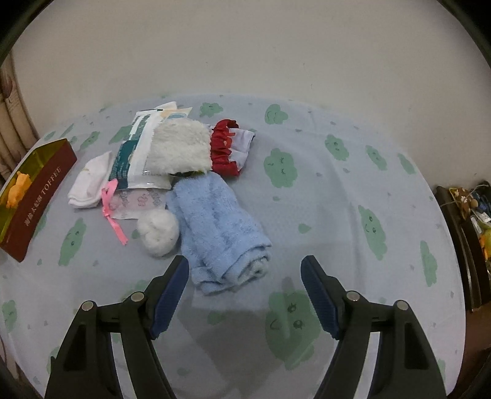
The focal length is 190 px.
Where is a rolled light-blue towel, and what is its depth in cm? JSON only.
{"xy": [221, 227], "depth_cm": 14.1}
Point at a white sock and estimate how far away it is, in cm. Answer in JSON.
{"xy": [89, 184], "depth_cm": 18.2}
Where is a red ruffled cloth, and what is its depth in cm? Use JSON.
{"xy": [224, 147], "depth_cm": 21.7}
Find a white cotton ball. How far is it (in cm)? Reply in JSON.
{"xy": [158, 233], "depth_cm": 13.9}
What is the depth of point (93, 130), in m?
0.308
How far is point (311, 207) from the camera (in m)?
0.202
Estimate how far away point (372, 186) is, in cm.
23.4
